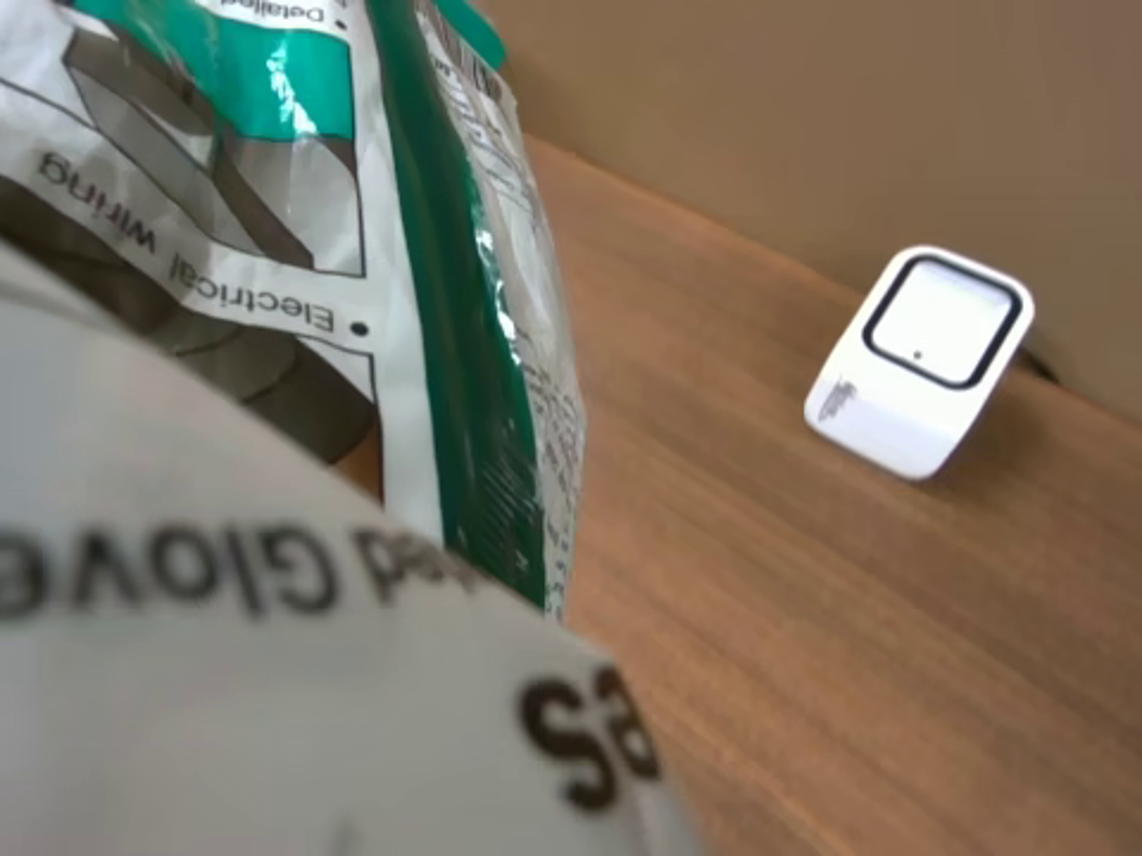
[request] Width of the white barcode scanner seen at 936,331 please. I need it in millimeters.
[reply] Roughly 87 millimeters.
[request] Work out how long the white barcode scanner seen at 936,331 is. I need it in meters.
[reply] Roughly 0.140 meters.
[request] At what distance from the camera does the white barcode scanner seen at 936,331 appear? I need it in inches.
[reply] Roughly 18.6 inches.
